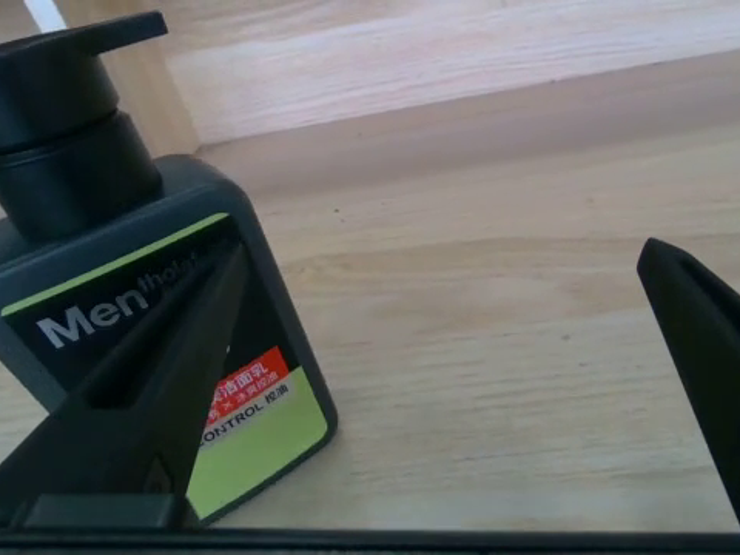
> From this vantage point, how far off is the bottle at x=104, y=262? It may not be in the frame, in which case answer None.
About 11.3 centimeters.
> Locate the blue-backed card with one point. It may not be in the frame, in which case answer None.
None
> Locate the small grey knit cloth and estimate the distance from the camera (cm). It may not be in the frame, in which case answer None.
None
